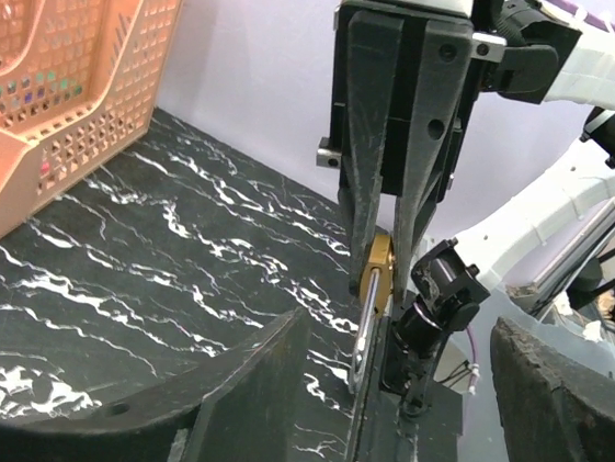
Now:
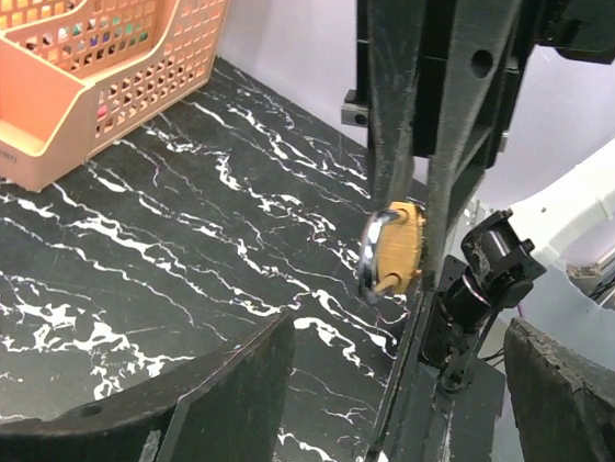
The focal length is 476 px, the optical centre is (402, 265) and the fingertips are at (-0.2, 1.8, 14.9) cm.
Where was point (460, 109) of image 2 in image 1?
[420, 163]
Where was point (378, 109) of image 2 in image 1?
[357, 162]
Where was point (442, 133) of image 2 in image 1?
[407, 181]
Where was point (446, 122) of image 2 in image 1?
[410, 173]
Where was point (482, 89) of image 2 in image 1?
[437, 148]
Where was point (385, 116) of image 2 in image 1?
[362, 168]
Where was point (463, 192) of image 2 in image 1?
[421, 224]
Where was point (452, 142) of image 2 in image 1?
[414, 188]
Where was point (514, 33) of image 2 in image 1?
[459, 102]
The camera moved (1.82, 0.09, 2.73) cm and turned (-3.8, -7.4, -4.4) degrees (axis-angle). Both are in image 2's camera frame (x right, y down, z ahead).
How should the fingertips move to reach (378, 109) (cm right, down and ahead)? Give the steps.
Match in image 1: (357, 162)
Lens distortion: small
With the camera's turn undone = (357, 162) rotated by (3.8, 7.4, 4.4) degrees = (428, 128)
Parallax in x = 428 - 378 = 50 px
Pixels from centre = 428 - 402 = 26 px
Depth = (focal length * move right - pixels from centre * move ahead) / parallax = (476 * 1.82 - 26 * 2.73) / 50 = (866.32 - 70.98) / 50 = 795.34 / 50 = 15.9 cm
Right of the camera = (x - centre x) * depth / focal length = (378 - 402) * 15.9 / 476 = -0.8 cm
Down from the camera = (y - centre y) * depth / focal length = (109 - 265) * 15.9 / 476 = -5.2 cm
From the fingertips = (right, down, depth) - fingertips = (-0.8, -5.2, 15.9) - (-0.2, 1.8, 14.9) = (-0.6, -7.0, 1.0) cm
If I closed now, would that point be between the fingertips? no
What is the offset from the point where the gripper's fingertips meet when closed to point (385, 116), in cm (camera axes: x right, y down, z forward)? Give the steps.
Match in image 1: (362, 168)
Lens distortion: small
With the camera's turn undone = (362, 168) rotated by (3.8, 7.4, 4.4) degrees = (432, 134)
Parallax in x = 432 - 385 = 47 px
Pixels from centre = 432 - 402 = 30 px
Depth = (focal length * move right - pixels from centre * move ahead) / parallax = (476 * 1.82 - 30 * 2.73) / 47 = (866.32 - 81.9) / 47 = 784.42 / 47 = 16.7 cm
Right of the camera = (x - centre x) * depth / focal length = (385 - 402) * 16.7 / 476 = -0.6 cm
Down from the camera = (y - centre y) * depth / focal length = (116 - 265) * 16.7 / 476 = -5.2 cm
From the fingertips = (right, down, depth) - fingertips = (-0.6, -5.2, 16.7) - (-0.2, 1.8, 14.9) = (-0.4, -7.0, 1.8) cm
If I closed now, would that point be between the fingertips? no
